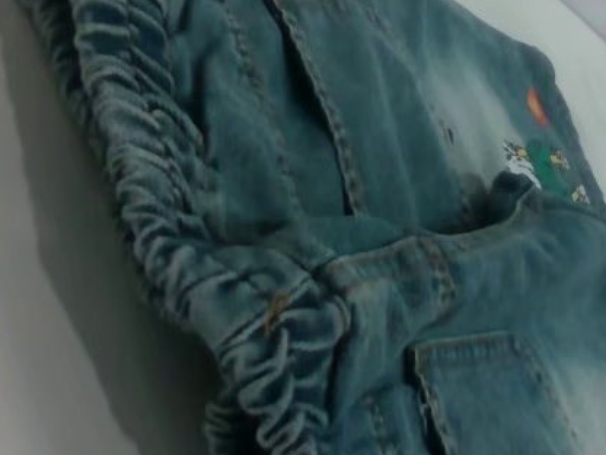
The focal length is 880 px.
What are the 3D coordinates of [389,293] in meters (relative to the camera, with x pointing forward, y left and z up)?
(0.275, -0.027, -0.021)

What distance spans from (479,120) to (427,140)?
9.8 cm

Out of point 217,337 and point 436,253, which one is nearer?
point 217,337

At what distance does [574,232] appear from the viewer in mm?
422

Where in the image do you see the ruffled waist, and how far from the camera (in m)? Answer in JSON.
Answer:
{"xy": [190, 257], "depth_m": 0.210}

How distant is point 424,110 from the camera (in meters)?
0.416

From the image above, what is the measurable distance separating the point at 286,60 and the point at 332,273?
11.1 cm

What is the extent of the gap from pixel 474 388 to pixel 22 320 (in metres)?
0.190

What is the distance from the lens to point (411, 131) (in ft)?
1.301

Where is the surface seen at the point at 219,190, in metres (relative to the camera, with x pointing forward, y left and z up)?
(0.261, 0.025, 0.011)

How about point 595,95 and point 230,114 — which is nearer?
point 230,114

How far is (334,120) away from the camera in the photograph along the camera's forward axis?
0.334 metres

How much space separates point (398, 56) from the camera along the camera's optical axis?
0.408m

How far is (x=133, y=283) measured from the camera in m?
0.236

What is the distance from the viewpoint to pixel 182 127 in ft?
0.824

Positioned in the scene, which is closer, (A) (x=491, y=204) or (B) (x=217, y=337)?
(B) (x=217, y=337)

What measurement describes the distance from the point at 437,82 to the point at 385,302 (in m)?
0.216

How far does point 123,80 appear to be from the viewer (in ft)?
0.763
